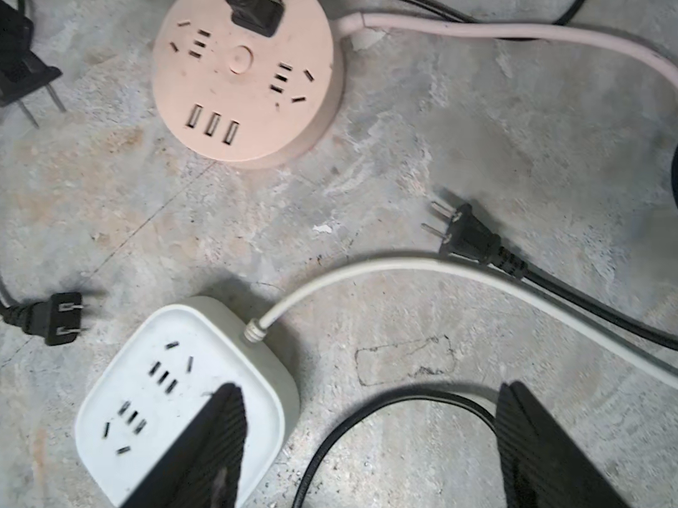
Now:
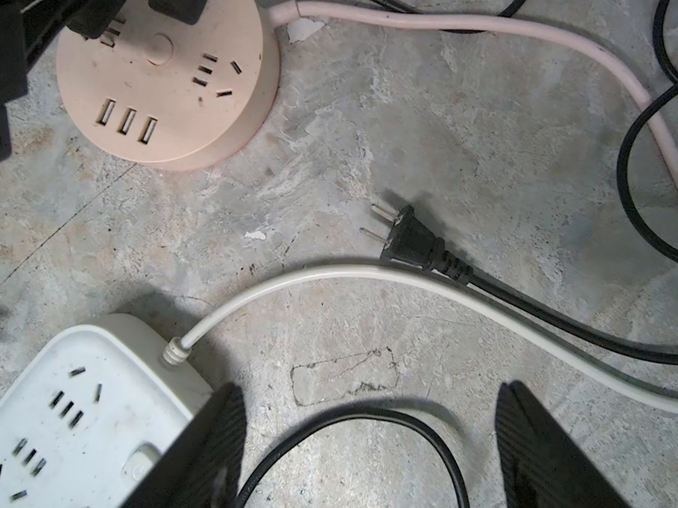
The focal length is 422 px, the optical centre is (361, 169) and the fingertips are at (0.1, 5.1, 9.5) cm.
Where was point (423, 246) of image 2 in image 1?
[480, 242]
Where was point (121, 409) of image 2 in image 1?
[209, 379]
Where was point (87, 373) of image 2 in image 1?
[180, 346]
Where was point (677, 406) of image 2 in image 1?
out of view
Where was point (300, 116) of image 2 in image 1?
[363, 119]
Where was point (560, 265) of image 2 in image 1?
[612, 263]
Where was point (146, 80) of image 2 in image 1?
[229, 87]
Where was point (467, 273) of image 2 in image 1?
[521, 268]
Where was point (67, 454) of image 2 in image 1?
[164, 416]
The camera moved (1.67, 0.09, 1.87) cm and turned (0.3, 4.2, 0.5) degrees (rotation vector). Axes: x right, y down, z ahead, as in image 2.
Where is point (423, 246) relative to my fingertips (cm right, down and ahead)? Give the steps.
In image 1: (480, 242)
Lens distortion: small
Without the rotation = (480, 242) rotated by (-0.3, -4.2, -0.5) degrees = (448, 242)
Shift in x = 448 − 423 = 25 px
Pixels from centre = 448 − 361 = 87 px
Depth = (focal length × move right − pixels from centre × move ahead) / shift = (422 × 1.67 − 87 × 1.87) / 25 = (704.74 − 162.69) / 25 = 542.05 / 25 = 21.7 cm
Right of the camera ≈ 3.2 cm
Down from the camera ≈ 3.7 cm
Offset = (right, down, depth) − fingertips = (3.2, 3.7, 21.7) − (0.1, 5.1, 9.5) = (3.1, -1.4, 12.2) cm
Is that point where the fingertips would close? no
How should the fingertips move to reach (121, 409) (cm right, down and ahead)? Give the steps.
In image 1: (209, 379)
Lens distortion: small
Without the rotation = (209, 379) rotated by (-0.3, -4.2, -0.5) degrees = (175, 390)
Shift in x = 175 − 121 = 54 px
Pixels from centre = 175 − 361 = -186 px
Depth = (focal length × move right − pixels from centre × move ahead) / shift = (422 × 1.67 − (-186) × 1.87) / 54 = (704.74 − (-347.82)) / 54 = 1052.56 / 54 = 19.5 cm
Right of the camera ≈ -11.2 cm
Down from the camera ≈ 10.5 cm
Offset = (right, down, depth) − fingertips = (-11.2, 10.5, 19.5) − (0.1, 5.1, 9.5) = (-11.3, 5.4, 10.0) cm
Is that point where the fingertips would close? no
